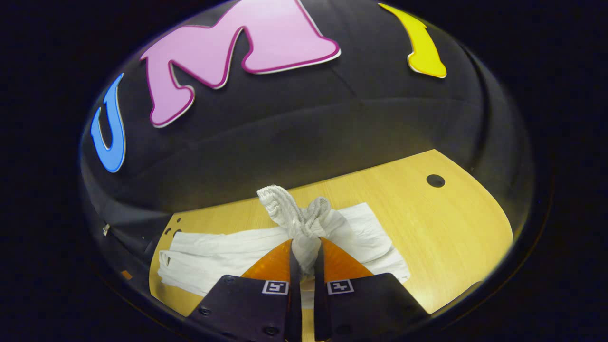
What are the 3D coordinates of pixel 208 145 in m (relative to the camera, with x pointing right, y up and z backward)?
(-0.308, 0.105, -0.405)

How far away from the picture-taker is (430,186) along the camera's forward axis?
1.415 ft

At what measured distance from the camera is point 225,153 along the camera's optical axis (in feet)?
1.413

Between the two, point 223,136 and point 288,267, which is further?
point 223,136

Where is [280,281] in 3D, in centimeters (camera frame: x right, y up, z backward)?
(-1.5, -7.2, -6.9)

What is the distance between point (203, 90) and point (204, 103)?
1.82 inches

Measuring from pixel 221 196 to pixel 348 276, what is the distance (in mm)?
609

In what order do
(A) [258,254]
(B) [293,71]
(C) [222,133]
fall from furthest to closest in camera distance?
(C) [222,133], (B) [293,71], (A) [258,254]

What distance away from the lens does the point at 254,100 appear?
334mm

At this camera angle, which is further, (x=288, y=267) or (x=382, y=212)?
(x=382, y=212)

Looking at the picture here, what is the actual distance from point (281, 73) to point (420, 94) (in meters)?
0.476

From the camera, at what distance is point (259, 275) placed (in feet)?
0.244

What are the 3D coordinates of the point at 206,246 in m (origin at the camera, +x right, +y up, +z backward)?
(-0.218, -0.181, -0.248)

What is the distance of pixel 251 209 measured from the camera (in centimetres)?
54.6

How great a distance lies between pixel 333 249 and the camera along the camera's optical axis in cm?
11.5

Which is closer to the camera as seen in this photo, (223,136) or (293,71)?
(293,71)

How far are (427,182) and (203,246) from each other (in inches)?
29.49

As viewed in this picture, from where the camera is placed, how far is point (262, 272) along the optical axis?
0.079 metres

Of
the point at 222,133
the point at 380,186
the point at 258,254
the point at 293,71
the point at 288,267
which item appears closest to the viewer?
the point at 288,267

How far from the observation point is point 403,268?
14.0 cm

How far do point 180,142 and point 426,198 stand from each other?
0.850 meters

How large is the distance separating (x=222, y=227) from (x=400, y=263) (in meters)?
0.574

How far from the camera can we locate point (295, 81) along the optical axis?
0.312 metres
